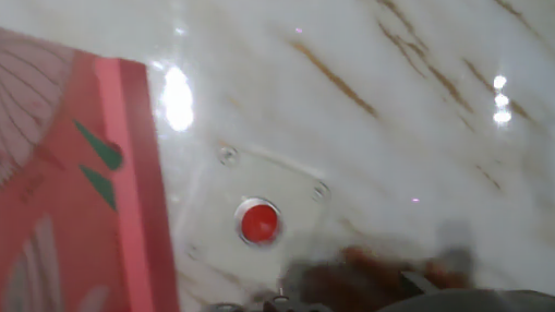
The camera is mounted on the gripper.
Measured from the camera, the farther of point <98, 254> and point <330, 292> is point <330, 292>.
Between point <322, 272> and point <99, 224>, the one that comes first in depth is point <99, 224>.
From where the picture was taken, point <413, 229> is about 39.9 centimetres away.
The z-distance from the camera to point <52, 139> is 30.2 centimetres.
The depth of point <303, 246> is 39.0 centimetres.
